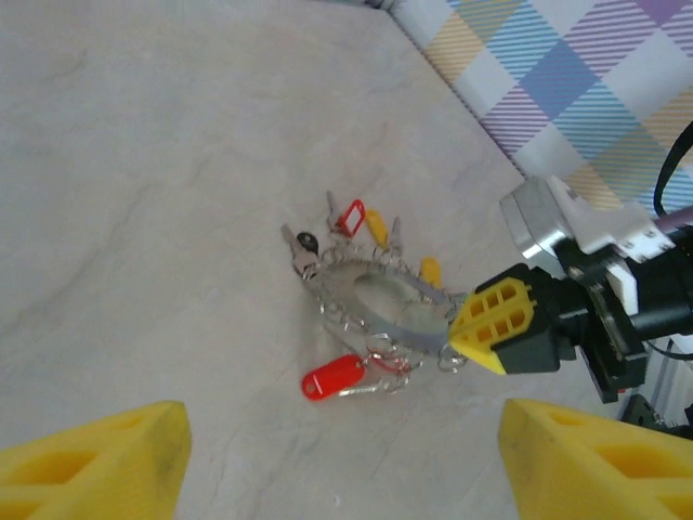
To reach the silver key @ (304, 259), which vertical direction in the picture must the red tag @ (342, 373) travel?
up

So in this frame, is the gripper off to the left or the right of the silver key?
right

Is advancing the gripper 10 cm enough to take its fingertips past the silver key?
nope

